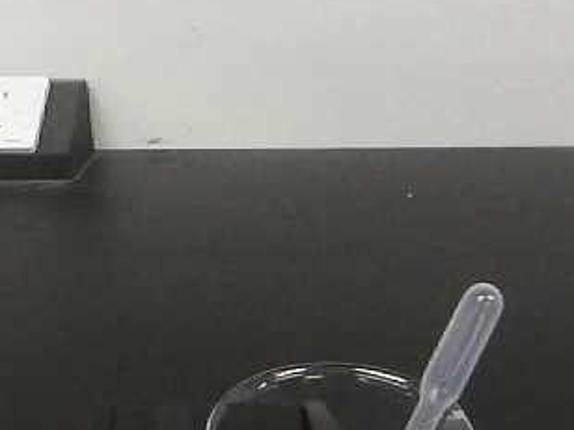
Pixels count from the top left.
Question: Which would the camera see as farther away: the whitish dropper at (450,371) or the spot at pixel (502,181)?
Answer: spot at pixel (502,181)

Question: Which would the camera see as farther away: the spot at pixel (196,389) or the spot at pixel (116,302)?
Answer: spot at pixel (116,302)

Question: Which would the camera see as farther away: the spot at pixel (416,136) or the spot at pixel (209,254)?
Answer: spot at pixel (416,136)

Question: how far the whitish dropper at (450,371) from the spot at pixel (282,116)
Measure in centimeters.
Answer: 57.1

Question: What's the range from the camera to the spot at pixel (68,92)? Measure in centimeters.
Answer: 79.8

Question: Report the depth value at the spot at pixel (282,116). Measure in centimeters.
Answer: 82.3

